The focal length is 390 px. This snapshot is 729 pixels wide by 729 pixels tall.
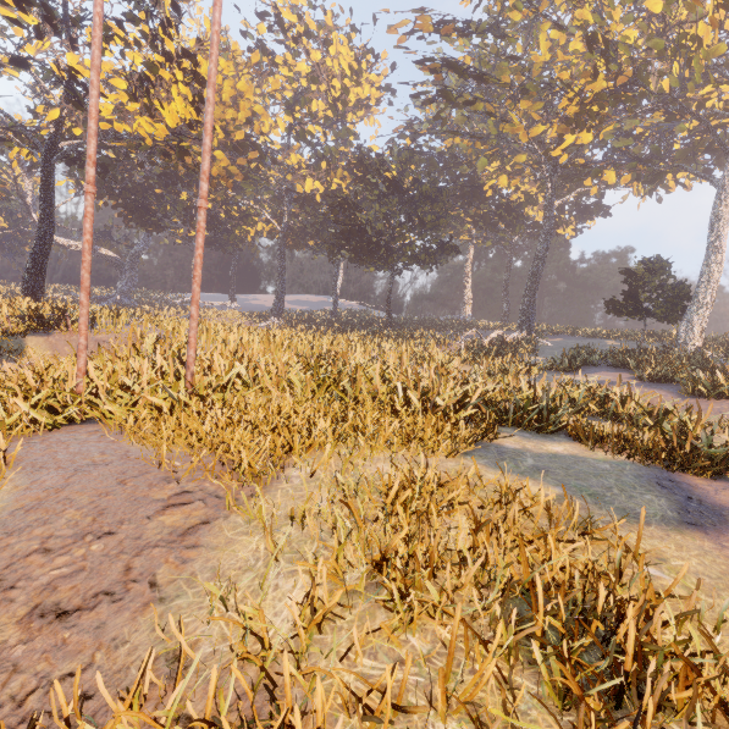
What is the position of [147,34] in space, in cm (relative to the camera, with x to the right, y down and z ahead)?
(-1323, -2014, 2420)

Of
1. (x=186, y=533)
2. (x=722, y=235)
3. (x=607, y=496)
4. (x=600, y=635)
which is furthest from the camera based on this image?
(x=722, y=235)

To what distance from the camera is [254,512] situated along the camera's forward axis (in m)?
4.20

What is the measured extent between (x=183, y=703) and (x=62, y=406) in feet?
24.5

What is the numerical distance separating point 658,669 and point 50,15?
32.1m

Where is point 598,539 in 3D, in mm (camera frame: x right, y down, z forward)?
(2243, 1666, 3672)

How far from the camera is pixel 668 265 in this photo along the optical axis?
24.6m

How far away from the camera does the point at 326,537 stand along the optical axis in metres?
3.70

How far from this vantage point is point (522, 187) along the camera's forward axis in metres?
45.1

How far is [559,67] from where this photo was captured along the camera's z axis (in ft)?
90.7

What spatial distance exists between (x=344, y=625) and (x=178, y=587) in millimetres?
1478

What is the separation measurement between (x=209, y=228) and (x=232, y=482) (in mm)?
48226

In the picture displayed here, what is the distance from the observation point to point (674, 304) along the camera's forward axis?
24965mm

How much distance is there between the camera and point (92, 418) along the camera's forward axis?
7.70 m

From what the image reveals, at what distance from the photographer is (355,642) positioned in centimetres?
226

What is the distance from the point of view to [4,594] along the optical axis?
3.19 meters

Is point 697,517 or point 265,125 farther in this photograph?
point 265,125

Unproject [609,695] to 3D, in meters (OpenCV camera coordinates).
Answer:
(1.31, 1.76, 2.05)

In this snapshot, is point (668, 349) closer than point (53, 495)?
No

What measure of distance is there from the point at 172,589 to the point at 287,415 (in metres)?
4.01

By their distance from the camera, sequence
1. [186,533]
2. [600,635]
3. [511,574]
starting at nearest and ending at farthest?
[600,635] < [511,574] < [186,533]

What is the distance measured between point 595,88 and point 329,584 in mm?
30963

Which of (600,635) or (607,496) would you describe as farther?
(607,496)
